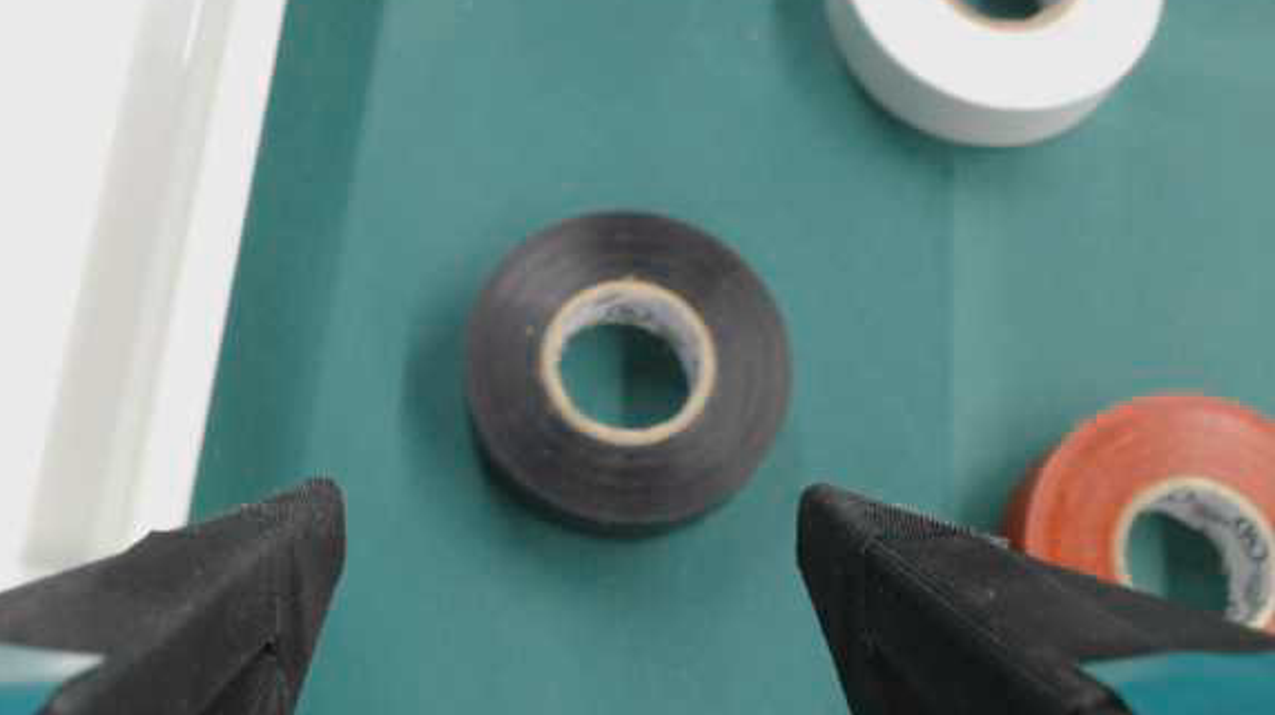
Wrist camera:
How far should the jaws open to grab the black tape roll located at 654,272? Round it.
0.07 m.

How far from the camera would you say the white roll located at 975,79 is? Round it.
0.32 m.

Using depth, how far is the white roll located at 975,79 from the black tape roll located at 654,272? Round it.
0.09 m.

